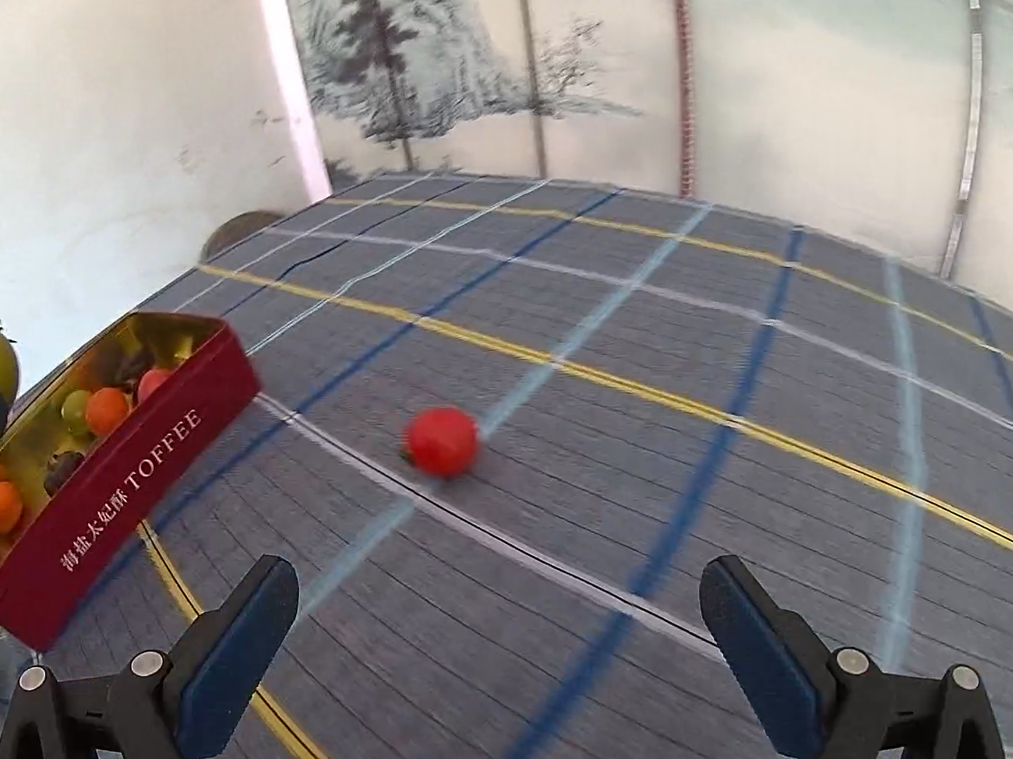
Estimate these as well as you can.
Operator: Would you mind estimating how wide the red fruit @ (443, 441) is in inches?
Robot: about 1.2 inches
